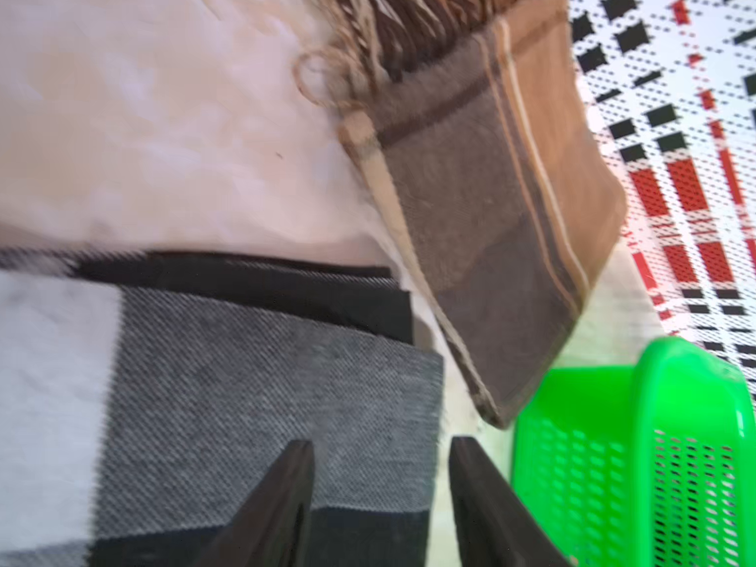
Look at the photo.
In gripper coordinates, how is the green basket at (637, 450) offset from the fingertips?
right by 5.4 inches, down by 2.9 inches, forward by 2.1 inches

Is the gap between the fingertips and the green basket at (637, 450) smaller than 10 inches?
yes

